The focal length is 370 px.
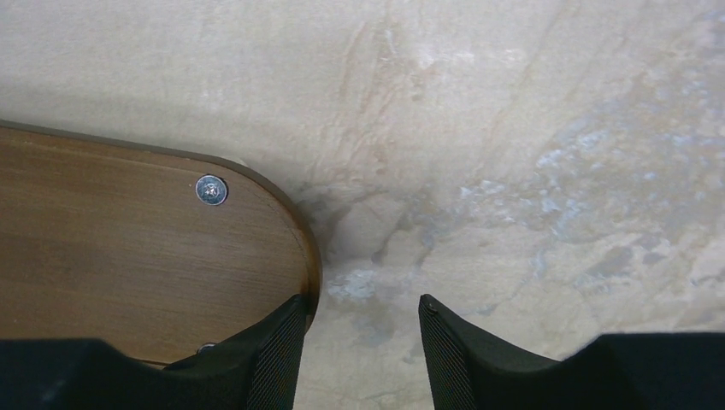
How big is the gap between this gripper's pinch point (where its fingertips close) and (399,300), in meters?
0.042

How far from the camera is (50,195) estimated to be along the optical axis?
0.467ft

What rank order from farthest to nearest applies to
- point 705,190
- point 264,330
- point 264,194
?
point 705,190
point 264,194
point 264,330

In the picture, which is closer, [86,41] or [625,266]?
[86,41]

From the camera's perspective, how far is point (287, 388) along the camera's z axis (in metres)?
0.104

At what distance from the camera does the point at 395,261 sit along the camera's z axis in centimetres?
17.7

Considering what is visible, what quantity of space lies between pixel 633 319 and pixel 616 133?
0.322 feet

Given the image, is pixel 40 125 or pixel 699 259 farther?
pixel 699 259

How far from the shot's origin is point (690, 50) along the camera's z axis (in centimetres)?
14.7

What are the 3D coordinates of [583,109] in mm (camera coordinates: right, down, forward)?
(90, -42, 154)

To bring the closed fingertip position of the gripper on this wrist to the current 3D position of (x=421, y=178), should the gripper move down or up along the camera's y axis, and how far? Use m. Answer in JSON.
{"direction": "up", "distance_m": 0.050}

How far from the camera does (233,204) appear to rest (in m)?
0.142

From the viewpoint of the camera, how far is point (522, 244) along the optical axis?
17.4 cm

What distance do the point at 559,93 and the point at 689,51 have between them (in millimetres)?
52

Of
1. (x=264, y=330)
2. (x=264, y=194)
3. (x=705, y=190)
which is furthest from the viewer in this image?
(x=705, y=190)

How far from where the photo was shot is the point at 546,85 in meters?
0.151

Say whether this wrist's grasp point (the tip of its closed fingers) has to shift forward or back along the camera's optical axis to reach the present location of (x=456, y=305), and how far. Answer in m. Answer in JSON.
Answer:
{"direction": "forward", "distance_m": 0.039}

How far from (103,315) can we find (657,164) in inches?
9.95

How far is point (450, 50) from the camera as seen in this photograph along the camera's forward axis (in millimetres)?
147

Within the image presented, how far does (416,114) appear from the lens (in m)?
0.155

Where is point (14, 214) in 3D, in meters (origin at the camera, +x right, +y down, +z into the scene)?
(-0.141, 0.002, 0.145)

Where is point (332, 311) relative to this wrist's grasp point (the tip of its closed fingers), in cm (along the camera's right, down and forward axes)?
(-1.6, 1.5, 4.0)

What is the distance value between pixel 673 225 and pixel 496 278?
85mm

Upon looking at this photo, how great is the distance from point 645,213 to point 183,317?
8.39 inches

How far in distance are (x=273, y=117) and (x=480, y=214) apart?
0.331 feet

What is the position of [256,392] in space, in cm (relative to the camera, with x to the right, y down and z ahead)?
(-2.3, 3.7, 7.5)
